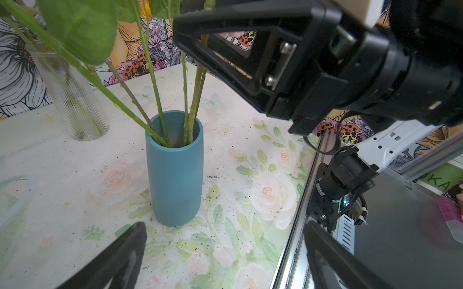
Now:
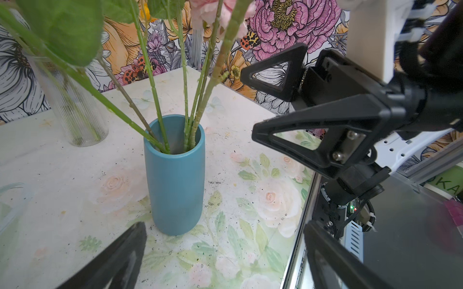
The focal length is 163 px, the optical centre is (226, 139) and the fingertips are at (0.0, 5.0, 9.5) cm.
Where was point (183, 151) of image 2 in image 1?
[183, 145]
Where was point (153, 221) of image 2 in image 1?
[154, 213]
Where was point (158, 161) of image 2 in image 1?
[158, 154]
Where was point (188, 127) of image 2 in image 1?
[188, 122]
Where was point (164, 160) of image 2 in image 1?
[164, 153]
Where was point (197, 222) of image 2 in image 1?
[196, 214]
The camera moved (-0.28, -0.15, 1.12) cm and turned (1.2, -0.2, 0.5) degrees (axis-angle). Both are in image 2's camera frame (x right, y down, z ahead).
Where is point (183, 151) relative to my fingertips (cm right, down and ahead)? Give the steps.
Same point in image 1: (183, 145)
Lens distortion: small
With the camera's turn undone = (183, 145) rotated by (-1.2, 0.2, -0.5) degrees = (184, 149)
Disparity in y = 149 - 151 = -2 px, too small to triangulate
Depth by eye ≈ 24.3 cm
Right of the camera ≈ -6.4 cm
Down from the camera ≈ 1.6 cm
From the fingertips = (right, down, depth) - fingertips = (-6.4, 1.6, 24.3) - (0.0, 5.0, 9.5) = (-6.4, -3.4, 14.8) cm
Would the fingertips close on that exact spot? no
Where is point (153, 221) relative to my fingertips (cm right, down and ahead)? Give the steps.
Same point in image 1: (154, 213)
Lens distortion: small
With the camera's turn undone = (154, 213) rotated by (-1.2, 0.2, -0.5) degrees = (155, 218)
Disparity in y = 218 - 221 = -3 px, too small to triangulate
Depth by eye ≈ 30.4 cm
Right of the camera ≈ -13.5 cm
Down from the camera ≈ 14.3 cm
From the fingertips = (right, down, depth) - fingertips = (-13.5, 14.3, 30.4) - (0.0, 5.0, 9.5) = (-13.5, 9.3, 20.9) cm
Would the fingertips close on that exact spot? no
